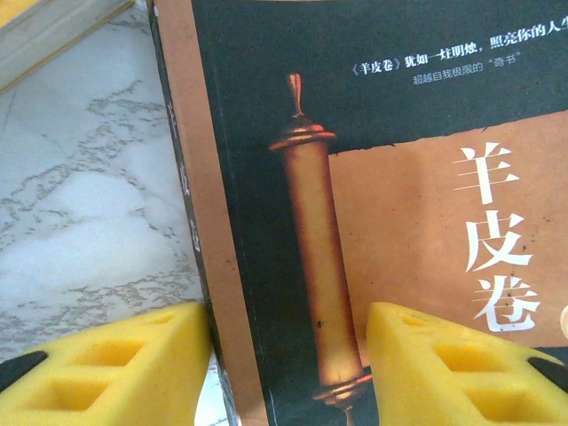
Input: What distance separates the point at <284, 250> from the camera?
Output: Somewhere near 8.4 centimetres.
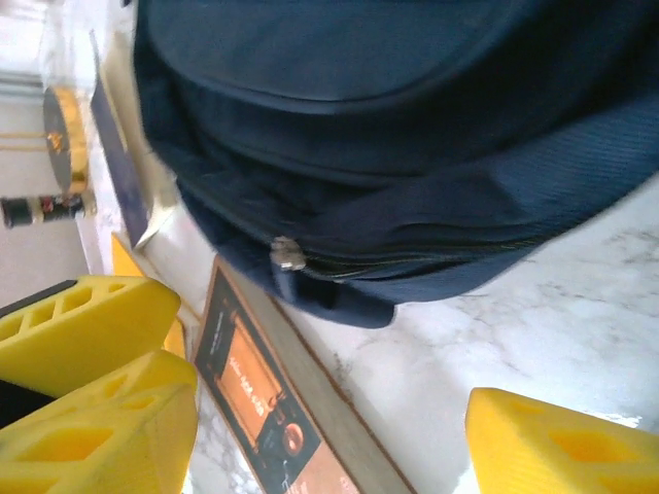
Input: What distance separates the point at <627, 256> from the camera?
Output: Somewhere near 13.0 centimetres.
